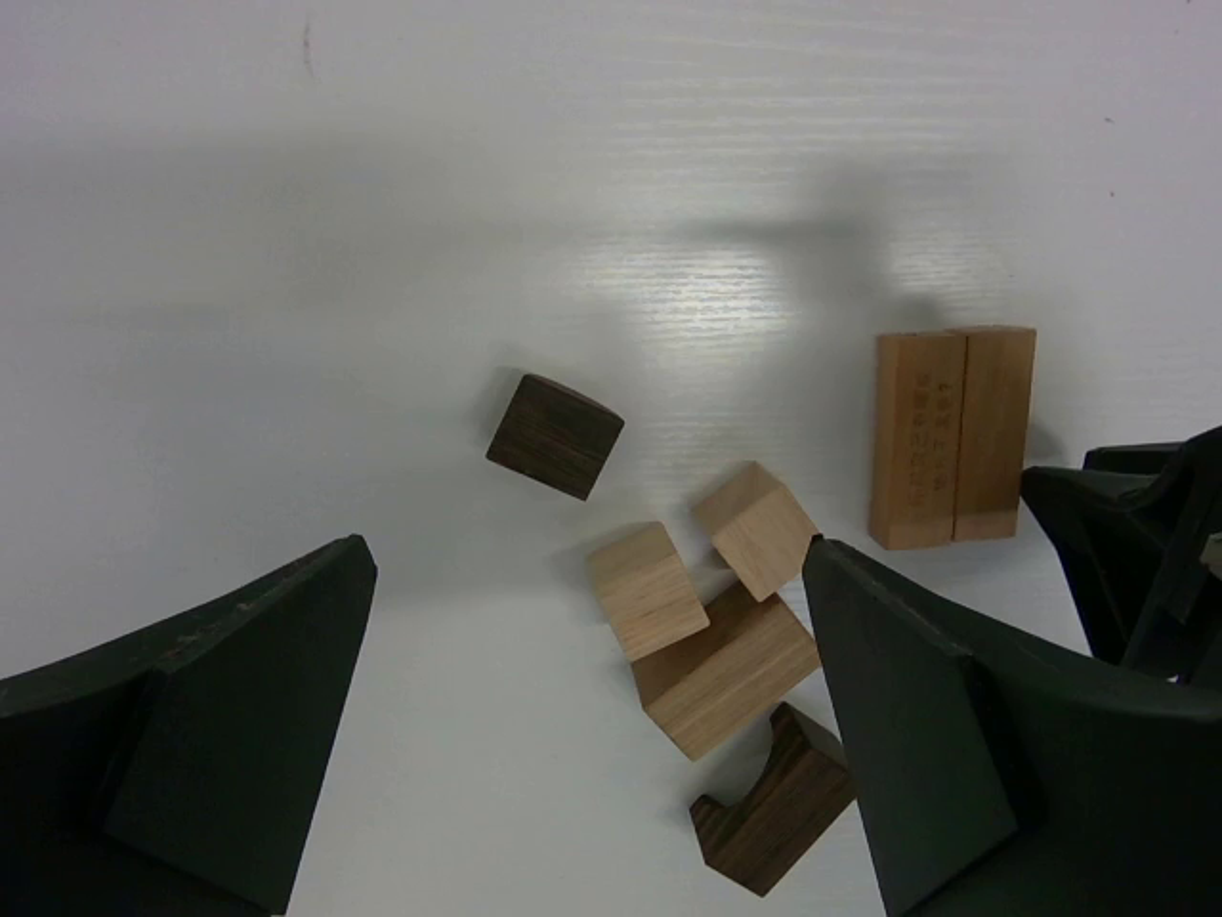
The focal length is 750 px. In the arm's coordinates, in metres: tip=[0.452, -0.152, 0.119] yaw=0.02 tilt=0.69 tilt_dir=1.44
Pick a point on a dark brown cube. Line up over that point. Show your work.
Dark brown cube: at (554, 438)
Spot straight below the gripper: (560, 465)
Error right in the image ≈ -0.002 m
Error up in the image ≈ 0.009 m
Image right, in the arm's axes = (cos(yaw), sin(yaw)) = (cos(0.02), sin(0.02)) = (1.000, 0.020)
Image up, in the arm's axes = (-sin(yaw), cos(yaw)) = (-0.020, 1.000)
Move = error right × image right + error up × image up = -0.002 × (1.000, 0.020) + 0.009 × (-0.020, 1.000) = (-0.002, 0.009) m
Goal = tip + move = (0.452, -0.152) + (-0.002, 0.009) = (0.450, -0.143) m
Distance to move = √((-0.002)² + 0.009²) = 0.009 m
Lined up before moving (within 0.02 m)? 0.009 < 0.02, so yes
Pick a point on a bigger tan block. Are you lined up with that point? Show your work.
Bigger tan block: at (711, 682)
Spot straight below the gripper: (560, 465)
Error right in the image ≈ 0.049 m
Error up in the image ≈ -0.074 m
Image right, in the arm's axes = (cos(yaw), sin(yaw)) = (cos(0.02), sin(0.02)) = (1.000, 0.020)
Image up, in the arm's axes = (-sin(yaw), cos(yaw)) = (-0.020, 1.000)
Move = error right × image right + error up × image up = 0.049 × (1.000, 0.020) + (-0.074) × (-0.020, 1.000) = (0.050, -0.073) m
Goal = tip + move = (0.452, -0.152) + (0.050, -0.073) = (0.502, -0.225) m
Distance to move = √(0.050² + (-0.073)²) = 0.088 m
Lined up (within 0.02 m)? 0.088 ≥ 0.02, so no
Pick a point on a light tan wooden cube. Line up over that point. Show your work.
Light tan wooden cube: at (638, 574)
Spot straight below the gripper: (560, 465)
Error right in the image ≈ 0.024 m
Error up in the image ≈ -0.033 m
Image right, in the arm's axes = (cos(yaw), sin(yaw)) = (cos(0.02), sin(0.02)) = (1.000, 0.020)
Image up, in the arm's axes = (-sin(yaw), cos(yaw)) = (-0.020, 1.000)
Move = error right × image right + error up × image up = 0.024 × (1.000, 0.020) + (-0.033) × (-0.020, 1.000) = (0.025, -0.033) m
Goal = tip + move = (0.452, -0.152) + (0.025, -0.033) = (0.477, -0.185) m
Distance to move = √(0.025² + (-0.033)²) = 0.041 m
Lined up before moving (within 0.02 m)? 0.041 ≥ 0.02, so no
